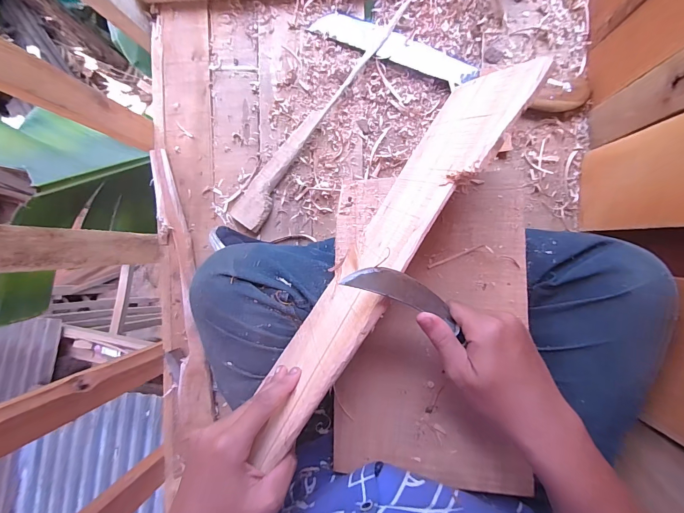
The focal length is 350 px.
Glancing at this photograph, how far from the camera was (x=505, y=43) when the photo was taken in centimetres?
53.9

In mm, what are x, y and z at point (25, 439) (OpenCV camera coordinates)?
(-362, 209, 397)

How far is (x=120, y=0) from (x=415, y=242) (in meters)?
0.629

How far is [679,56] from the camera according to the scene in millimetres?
359

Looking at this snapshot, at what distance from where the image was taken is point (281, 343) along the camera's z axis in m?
0.394

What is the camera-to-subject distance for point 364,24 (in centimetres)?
55.4

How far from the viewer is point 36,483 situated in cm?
151.5

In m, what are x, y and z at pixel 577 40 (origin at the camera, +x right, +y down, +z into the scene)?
(0.356, -0.327, 0.523)

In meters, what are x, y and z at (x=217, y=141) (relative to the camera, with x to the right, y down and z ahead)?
(-0.216, -0.200, 0.605)

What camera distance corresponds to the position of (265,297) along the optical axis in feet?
1.259

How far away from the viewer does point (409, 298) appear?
0.271 metres

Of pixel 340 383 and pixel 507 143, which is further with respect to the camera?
pixel 507 143

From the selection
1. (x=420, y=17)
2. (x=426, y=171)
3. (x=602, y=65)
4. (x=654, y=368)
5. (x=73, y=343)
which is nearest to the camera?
(x=426, y=171)

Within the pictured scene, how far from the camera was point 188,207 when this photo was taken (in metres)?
0.616

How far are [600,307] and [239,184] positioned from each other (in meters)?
0.536

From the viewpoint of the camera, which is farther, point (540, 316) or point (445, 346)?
point (540, 316)

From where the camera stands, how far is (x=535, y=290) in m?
0.365

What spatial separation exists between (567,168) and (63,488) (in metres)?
2.161

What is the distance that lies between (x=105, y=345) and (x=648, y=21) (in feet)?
6.758

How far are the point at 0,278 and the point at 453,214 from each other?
0.815 metres

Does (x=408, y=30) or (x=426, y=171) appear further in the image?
(x=408, y=30)

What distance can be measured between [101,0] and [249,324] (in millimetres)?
554

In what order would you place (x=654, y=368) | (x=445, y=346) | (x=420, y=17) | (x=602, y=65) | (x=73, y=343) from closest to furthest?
(x=445, y=346)
(x=654, y=368)
(x=602, y=65)
(x=420, y=17)
(x=73, y=343)
